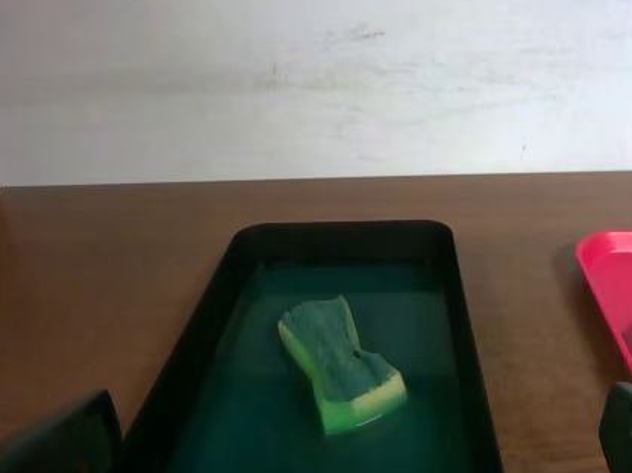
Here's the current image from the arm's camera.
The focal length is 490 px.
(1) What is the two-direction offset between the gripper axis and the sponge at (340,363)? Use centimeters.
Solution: left 1.4 centimeters, down 13.1 centimeters
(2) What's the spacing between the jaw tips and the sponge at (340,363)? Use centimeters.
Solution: approx. 21.6 centimeters
